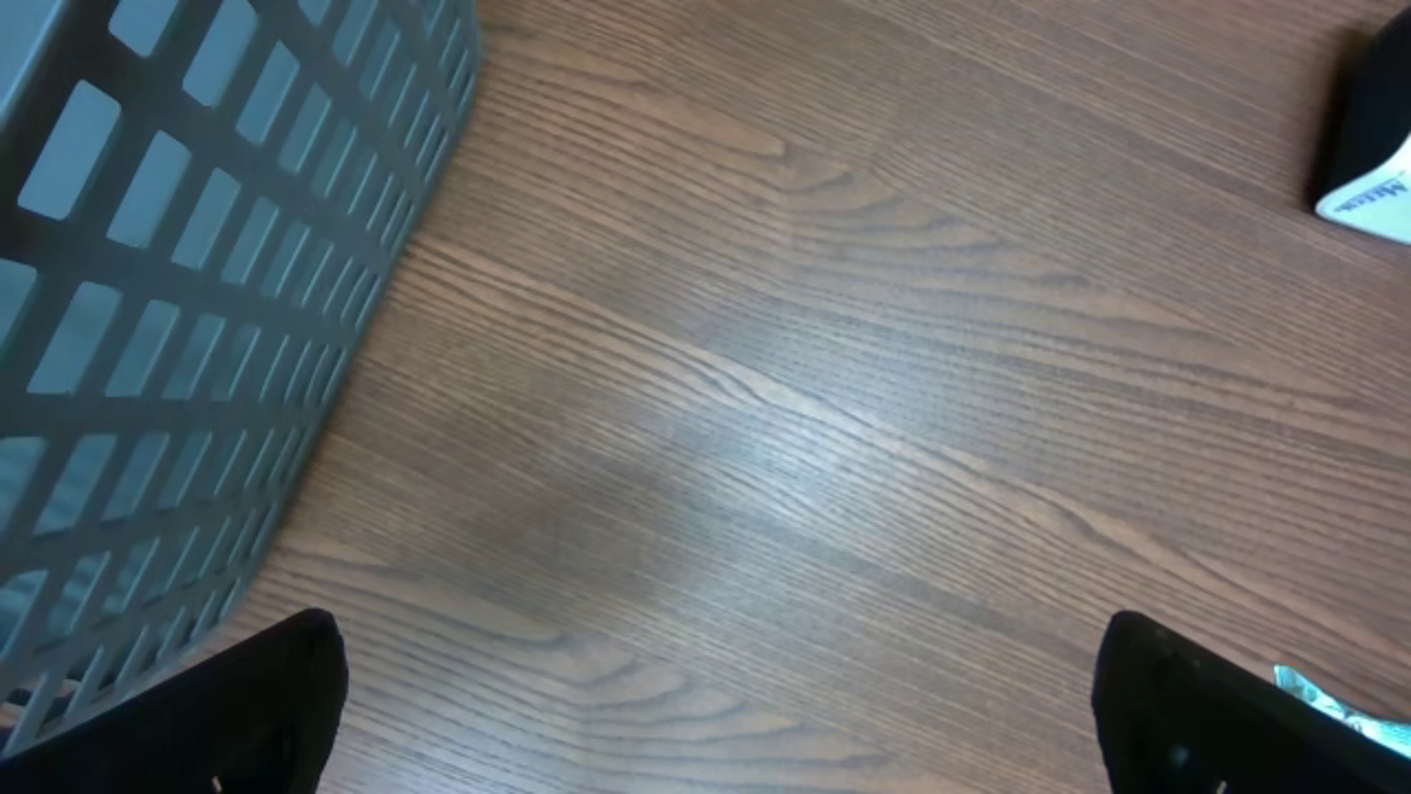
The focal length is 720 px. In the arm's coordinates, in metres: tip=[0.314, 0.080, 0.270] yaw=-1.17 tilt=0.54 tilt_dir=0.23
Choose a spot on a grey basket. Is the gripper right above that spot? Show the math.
Grey basket: pixel (232, 131)
Going straight down, the gripper lands at: (651, 504)
Gap right in the image: about -0.111 m
Gap up in the image: about 0.106 m
Image right, in the arm's axes = (cos(yaw), sin(yaw)) = (cos(-1.17), sin(-1.17)) = (0.390, -0.921)
Image up, in the arm's axes = (-sin(yaw), cos(yaw)) = (0.921, 0.390)
Move = gap right * image right + gap up * image up = -0.111 * (0.390, -0.921) + 0.106 * (0.921, 0.390) = (0.054, 0.144) m
New position = tip + move = (0.314, 0.080) + (0.054, 0.144) = (0.368, 0.224) m
Length of the move = sqrt(0.054^2 + 0.144^2) = 0.154 m
Lined up (within 0.02 m)? 0.154 >= 0.02, so no
